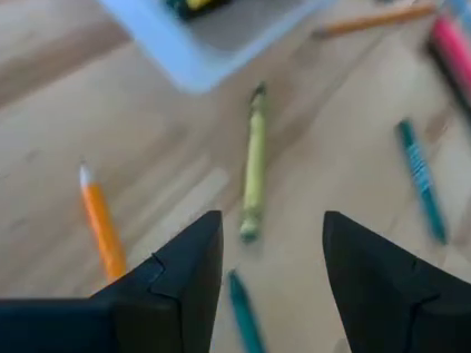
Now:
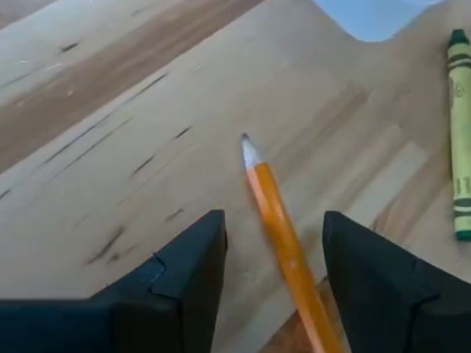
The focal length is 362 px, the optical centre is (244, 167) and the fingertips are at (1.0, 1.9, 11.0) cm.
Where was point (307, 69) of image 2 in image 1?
[141, 111]
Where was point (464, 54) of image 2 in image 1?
[261, 104]
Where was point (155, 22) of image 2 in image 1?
[12, 63]
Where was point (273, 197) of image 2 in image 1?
[103, 210]
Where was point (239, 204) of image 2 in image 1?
[74, 216]
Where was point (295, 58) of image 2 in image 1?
[131, 101]
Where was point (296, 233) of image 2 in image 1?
[120, 237]
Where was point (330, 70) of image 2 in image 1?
[159, 113]
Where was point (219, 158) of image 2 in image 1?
[58, 179]
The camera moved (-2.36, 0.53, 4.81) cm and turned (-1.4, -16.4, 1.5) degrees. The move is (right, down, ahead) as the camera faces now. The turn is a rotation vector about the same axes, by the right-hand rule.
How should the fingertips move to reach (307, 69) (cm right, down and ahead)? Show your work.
Match in image 1: (141, 111)
Lens distortion: small
Corrected for the turn = (141, 111) rotated by (1.4, 16.4, -1.5) degrees = (246, 105)
Disparity in x = 246 - 307 = -61 px
Pixels from centre = 246 - 244 = 2 px
Depth = (focal length × move right - pixels from centre × move ahead) / disparity = (362 × (-2.36) - 2 × 4.81) / (-61) = (-854.32 - 9.62) / (-61) = -863.94 / (-61) = 14.2 cm
Right of the camera = (x - centre x) × depth / focal length = (307 - 244) × 14.2 / 362 = 2.5 cm
Down from the camera = (y - centre y) × depth / focal length = (69 - 167) × 14.2 / 362 = -3.8 cm
From the fingertips = (right, down, depth) - fingertips = (2.5, -3.8, 14.2) - (1.0, 1.9, 11.0) = (1.5, -5.7, 3.2) cm
Between the fingers? no
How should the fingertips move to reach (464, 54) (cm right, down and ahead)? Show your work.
Match in image 1: (261, 104)
Lens distortion: small
Corrected for the turn = (261, 104) rotated by (1.4, 16.4, -1.5) degrees = (368, 89)
Disparity in x = 368 - 464 = -96 px
Pixels from centre = 368 - 244 = 124 px
Depth = (focal length × move right - pixels from centre × move ahead) / disparity = (362 × (-2.36) - 124 × 4.81) / (-96) = (-854.32 - 596.44) / (-96) = -1450.76 / (-96) = 15.1 cm
Right of the camera ≈ 9.3 cm
Down from the camera ≈ -4.8 cm
From the fingertips = (right, down, depth) - fingertips = (9.3, -4.8, 15.1) - (1.0, 1.9, 11.0) = (8.3, -6.7, 4.1) cm
Between the fingers? no
